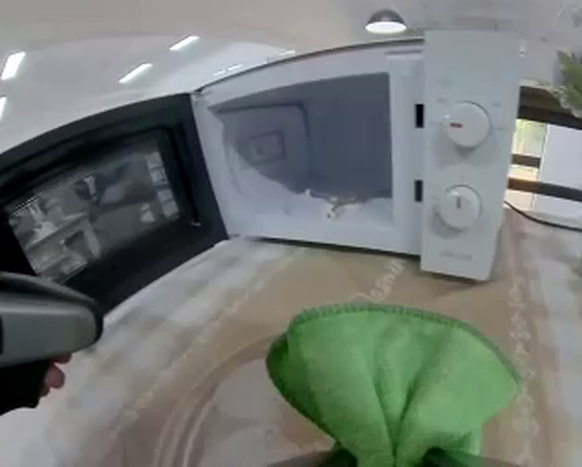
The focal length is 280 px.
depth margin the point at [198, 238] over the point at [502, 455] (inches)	14.5
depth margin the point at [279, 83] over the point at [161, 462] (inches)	7.2
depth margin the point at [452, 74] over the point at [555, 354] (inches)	2.4
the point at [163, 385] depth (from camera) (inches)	9.4
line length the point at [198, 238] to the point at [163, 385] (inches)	10.2
